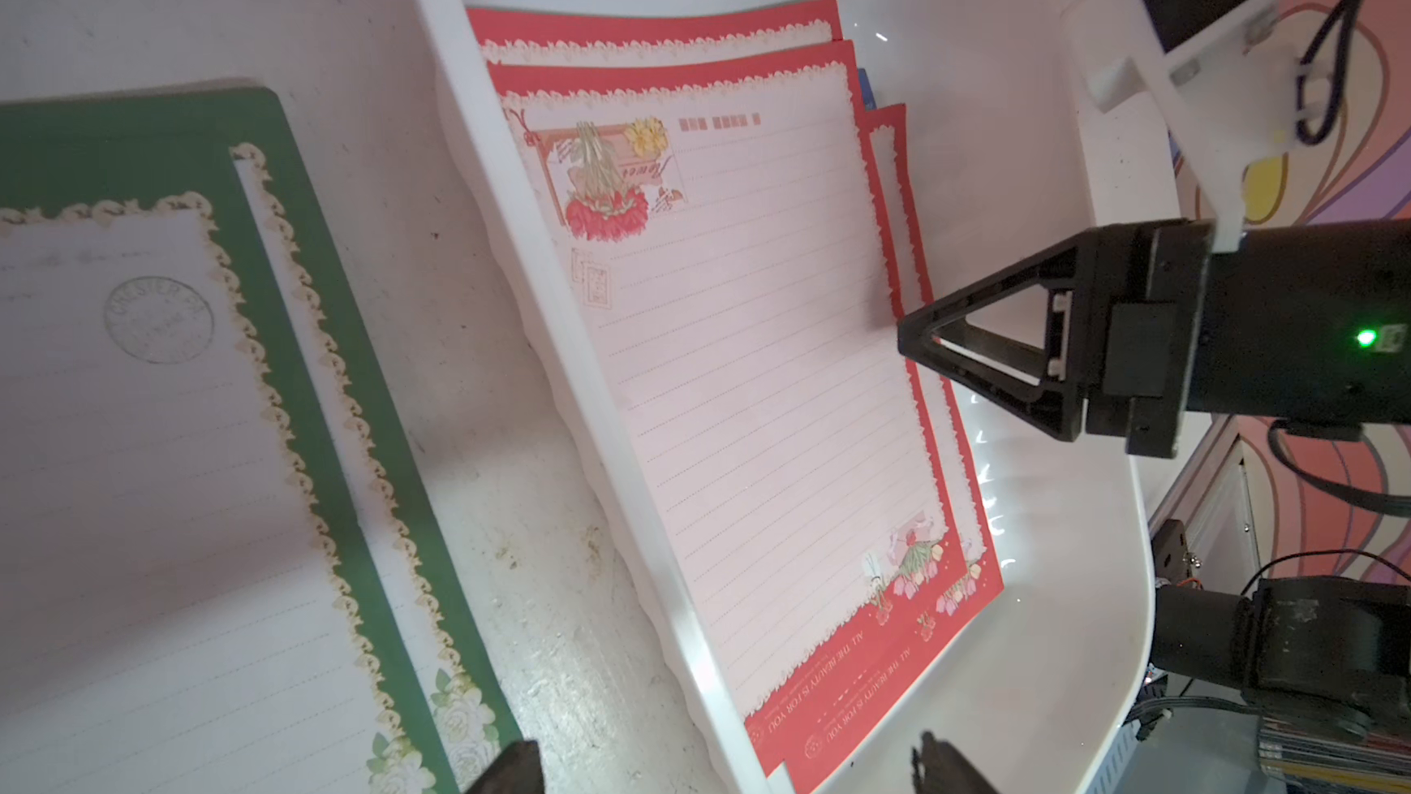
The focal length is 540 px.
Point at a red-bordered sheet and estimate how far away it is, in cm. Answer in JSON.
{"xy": [627, 171], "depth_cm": 19.2}
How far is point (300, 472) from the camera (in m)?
0.144
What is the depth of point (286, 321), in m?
0.142
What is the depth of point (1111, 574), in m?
0.286
